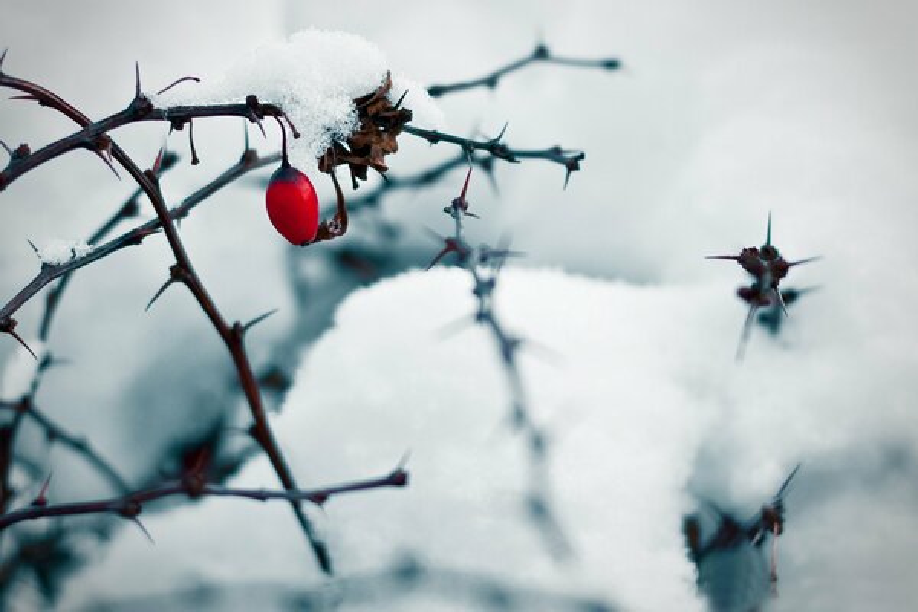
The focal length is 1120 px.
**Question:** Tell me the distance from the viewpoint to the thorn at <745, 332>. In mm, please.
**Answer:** Around 163 mm.

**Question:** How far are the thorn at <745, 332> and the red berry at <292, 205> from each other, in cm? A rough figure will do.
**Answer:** 7 cm or so.

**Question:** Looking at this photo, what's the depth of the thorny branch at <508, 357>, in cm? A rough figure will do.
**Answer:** It's roughly 16 cm from the lens.

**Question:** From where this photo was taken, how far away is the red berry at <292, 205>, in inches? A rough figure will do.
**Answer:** The red berry at <292, 205> sits about 5 in away.

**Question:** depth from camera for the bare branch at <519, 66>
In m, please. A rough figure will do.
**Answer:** Estimated at 0.18 m.

